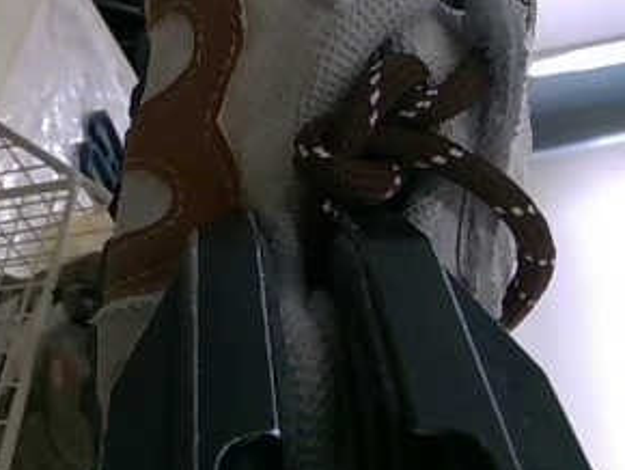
How much farther the surface at [498, 169] is than the surface at [283, 346] from the camera: 22 mm.
How much farther the surface at [488, 141] is than the surface at [384, 371] from the camera: 33 mm.
The direct distance between the surface at [210, 130] and the surface at [229, 244] works out to 22 mm.
Looking through the camera, the surface at [348, 274] is about 84 mm away.
The surface at [210, 130] has a depth from the camera of 103 mm.
The actual distance between the surface at [348, 274] and the surface at [488, 141] is close to 30 mm.
The distance between the lens and the surface at [229, 244] is 86 mm.
The distance of the surface at [498, 169] from the surface at [283, 346] is about 37 mm.
